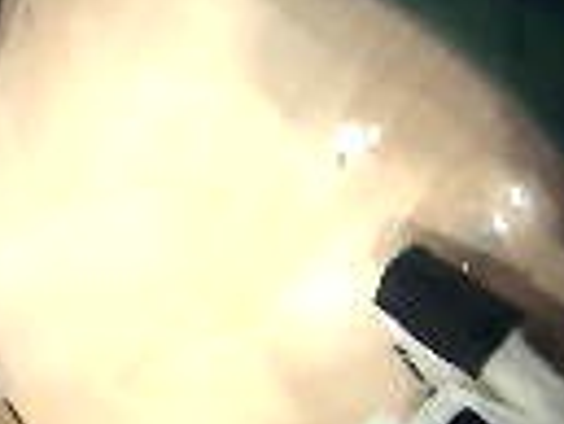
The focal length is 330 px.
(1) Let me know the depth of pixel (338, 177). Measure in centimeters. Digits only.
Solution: 7.7
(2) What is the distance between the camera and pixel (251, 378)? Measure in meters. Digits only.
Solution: 0.097
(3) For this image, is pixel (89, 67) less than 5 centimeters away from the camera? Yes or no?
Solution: No
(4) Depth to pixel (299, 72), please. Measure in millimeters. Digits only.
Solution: 77
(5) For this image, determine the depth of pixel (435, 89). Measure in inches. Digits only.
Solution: 2.6
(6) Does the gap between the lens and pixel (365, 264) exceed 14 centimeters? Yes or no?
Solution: No
